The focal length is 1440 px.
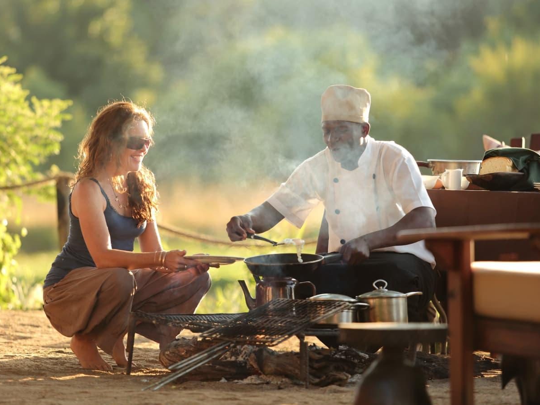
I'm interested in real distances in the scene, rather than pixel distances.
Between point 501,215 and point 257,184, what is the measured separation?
40.8m

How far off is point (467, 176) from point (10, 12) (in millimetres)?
28149

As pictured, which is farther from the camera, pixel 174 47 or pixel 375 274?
pixel 174 47

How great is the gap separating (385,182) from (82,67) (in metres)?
27.9

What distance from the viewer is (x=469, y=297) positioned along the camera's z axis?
544 centimetres

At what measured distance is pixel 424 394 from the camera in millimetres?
5209

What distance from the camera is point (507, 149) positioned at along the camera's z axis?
9647 mm

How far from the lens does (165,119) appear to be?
43675 mm

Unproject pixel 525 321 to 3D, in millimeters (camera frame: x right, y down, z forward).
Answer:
(903, 419, 5086)

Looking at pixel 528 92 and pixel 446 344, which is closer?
pixel 446 344

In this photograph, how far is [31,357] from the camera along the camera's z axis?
9.11 m

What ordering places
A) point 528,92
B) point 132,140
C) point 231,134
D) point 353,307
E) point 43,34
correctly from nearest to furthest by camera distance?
point 353,307 < point 132,140 < point 528,92 < point 43,34 < point 231,134

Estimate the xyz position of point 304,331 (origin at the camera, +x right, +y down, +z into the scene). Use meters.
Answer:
(0.16, 0.60, 6.63)

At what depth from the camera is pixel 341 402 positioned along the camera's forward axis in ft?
21.0

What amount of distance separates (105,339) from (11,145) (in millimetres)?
7909

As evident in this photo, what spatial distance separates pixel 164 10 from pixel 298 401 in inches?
1268

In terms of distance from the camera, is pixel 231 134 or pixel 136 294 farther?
pixel 231 134

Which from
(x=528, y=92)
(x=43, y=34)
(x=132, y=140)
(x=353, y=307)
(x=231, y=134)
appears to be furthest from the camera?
(x=231, y=134)

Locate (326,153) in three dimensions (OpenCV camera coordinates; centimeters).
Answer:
(39, -34, 992)

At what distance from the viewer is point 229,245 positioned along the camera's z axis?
13.3 metres

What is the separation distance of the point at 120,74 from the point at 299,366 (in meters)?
29.8

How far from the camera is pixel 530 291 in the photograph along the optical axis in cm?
501

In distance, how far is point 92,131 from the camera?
28.8ft
